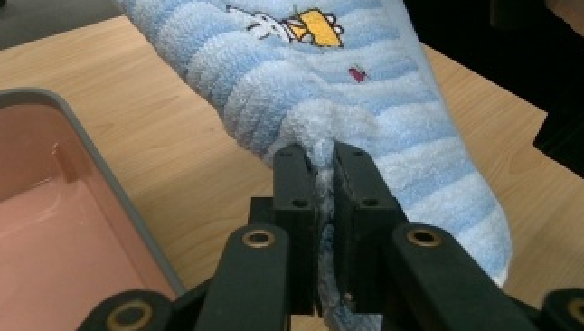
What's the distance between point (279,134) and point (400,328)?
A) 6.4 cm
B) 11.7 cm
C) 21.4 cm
A)
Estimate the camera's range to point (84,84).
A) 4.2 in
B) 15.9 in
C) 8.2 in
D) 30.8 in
B)
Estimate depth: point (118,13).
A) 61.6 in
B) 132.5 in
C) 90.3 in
A)
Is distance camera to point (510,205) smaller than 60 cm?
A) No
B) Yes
B)
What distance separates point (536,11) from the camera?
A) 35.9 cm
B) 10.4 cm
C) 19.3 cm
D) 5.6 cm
C)
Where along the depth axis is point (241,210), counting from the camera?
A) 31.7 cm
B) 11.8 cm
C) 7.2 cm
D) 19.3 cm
A)
